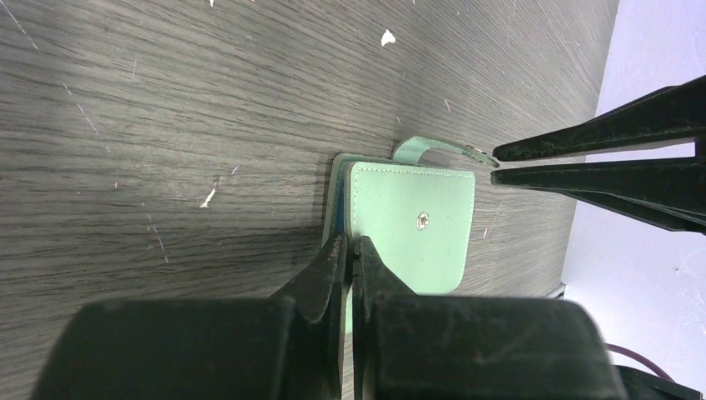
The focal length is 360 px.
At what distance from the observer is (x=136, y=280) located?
99mm

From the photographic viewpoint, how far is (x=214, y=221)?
114 mm

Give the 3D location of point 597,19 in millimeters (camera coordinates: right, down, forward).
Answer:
(301, -225, 438)

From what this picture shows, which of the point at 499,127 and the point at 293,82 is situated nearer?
the point at 293,82

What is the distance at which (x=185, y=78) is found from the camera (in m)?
0.10

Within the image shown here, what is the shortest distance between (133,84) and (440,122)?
0.16m

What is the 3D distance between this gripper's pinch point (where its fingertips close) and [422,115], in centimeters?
8.5

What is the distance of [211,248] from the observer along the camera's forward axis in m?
0.12

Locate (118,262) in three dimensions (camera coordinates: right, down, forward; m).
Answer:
(-0.063, 0.016, 0.095)

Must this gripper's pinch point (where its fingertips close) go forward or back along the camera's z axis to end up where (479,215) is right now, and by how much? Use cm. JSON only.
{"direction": "forward", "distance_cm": 12.1}

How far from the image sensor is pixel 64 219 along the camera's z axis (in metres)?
0.09

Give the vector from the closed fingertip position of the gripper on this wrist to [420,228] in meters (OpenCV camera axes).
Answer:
(0.036, -0.005, 0.026)

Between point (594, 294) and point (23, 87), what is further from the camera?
point (594, 294)

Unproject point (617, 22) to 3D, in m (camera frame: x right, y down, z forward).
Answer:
(0.397, -0.269, 0.534)

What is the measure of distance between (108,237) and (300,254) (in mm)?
68

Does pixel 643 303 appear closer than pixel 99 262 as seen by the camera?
No

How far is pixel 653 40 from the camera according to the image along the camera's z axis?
0.51 m

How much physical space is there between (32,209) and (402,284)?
8.9 centimetres

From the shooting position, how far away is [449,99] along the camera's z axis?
20.8cm

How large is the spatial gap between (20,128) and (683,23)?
704 millimetres

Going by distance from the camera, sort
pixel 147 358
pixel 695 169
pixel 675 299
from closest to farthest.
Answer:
1. pixel 147 358
2. pixel 695 169
3. pixel 675 299

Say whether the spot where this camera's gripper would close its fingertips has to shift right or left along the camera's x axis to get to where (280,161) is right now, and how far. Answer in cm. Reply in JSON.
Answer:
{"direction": "left", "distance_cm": 2.3}

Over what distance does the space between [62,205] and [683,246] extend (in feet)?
2.17

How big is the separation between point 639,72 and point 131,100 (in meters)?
0.66

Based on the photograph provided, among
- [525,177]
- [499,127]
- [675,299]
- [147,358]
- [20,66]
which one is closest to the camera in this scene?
[147,358]

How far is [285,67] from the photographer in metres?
0.12

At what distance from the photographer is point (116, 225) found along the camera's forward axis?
0.09 metres
